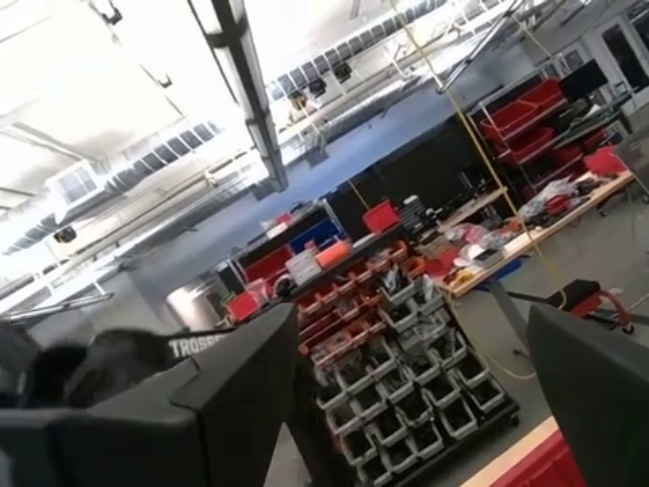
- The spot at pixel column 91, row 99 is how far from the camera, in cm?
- Its depth is about 332.2 cm.
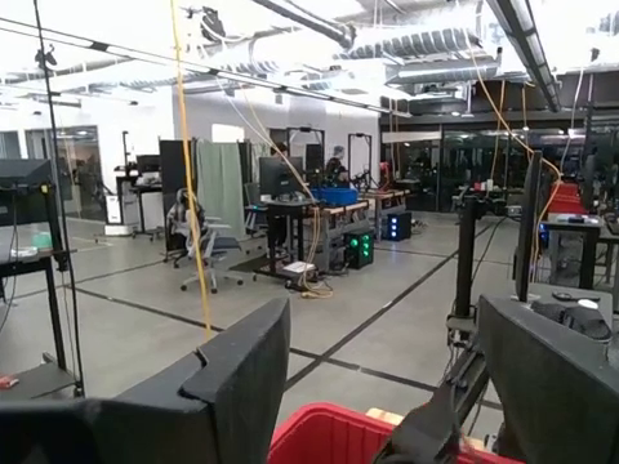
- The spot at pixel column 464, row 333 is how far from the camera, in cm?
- Its depth is about 125.7 cm.
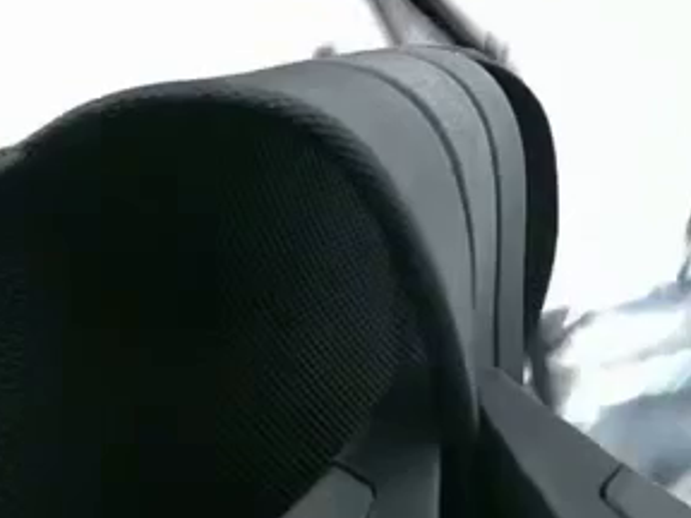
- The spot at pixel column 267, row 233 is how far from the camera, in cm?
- Its depth is about 13.5 cm.
